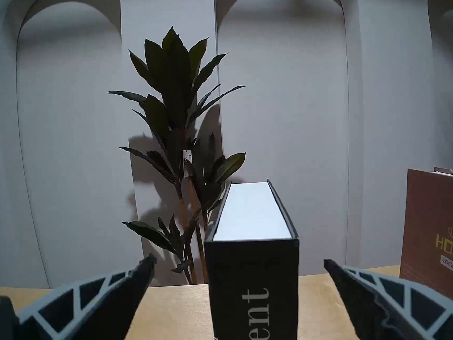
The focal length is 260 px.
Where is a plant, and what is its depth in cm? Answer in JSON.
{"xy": [170, 70], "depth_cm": 98.7}
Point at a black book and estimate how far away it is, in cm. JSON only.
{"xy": [253, 242], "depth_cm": 10.4}
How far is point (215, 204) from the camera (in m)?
1.37
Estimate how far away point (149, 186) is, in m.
1.37
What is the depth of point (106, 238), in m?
1.59
